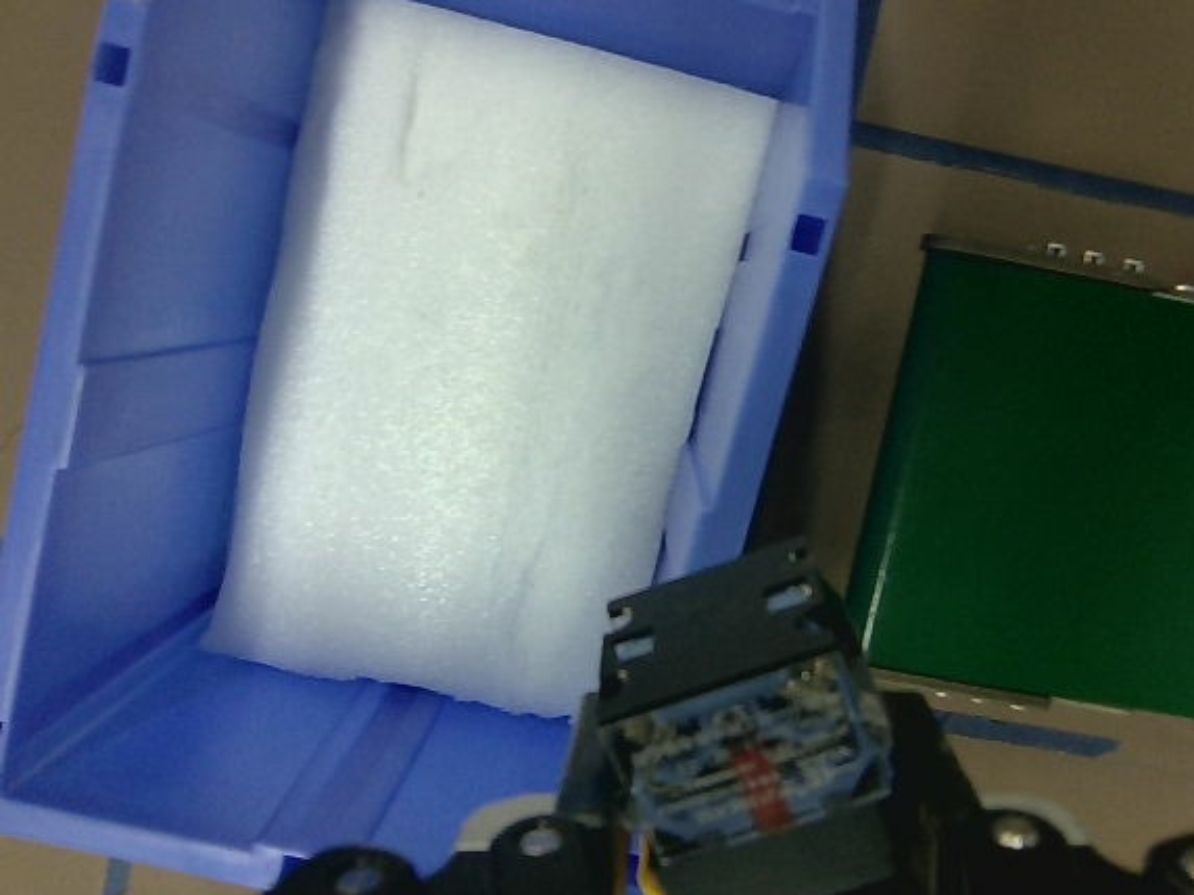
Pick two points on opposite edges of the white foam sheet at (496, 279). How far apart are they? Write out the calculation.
Physical span ≈ 25.5 cm
Opposite edges: (396, 680), (556, 40)
Span in the image = √((556 − 396)² + (680 − 40)²) = 660 px
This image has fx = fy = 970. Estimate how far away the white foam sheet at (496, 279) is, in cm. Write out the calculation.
Depth = focal length × physical span ÷ span in the image = 970 × 25.5 ÷ 660 = 37.5 cm
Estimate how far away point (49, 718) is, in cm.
29.1
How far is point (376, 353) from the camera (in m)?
0.370
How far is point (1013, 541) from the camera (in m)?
0.347
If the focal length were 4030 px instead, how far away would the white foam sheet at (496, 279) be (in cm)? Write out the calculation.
Depth = focal length × physical span ÷ span in the image = 4030 × 25.5 ÷ 660 = 155.7 cm
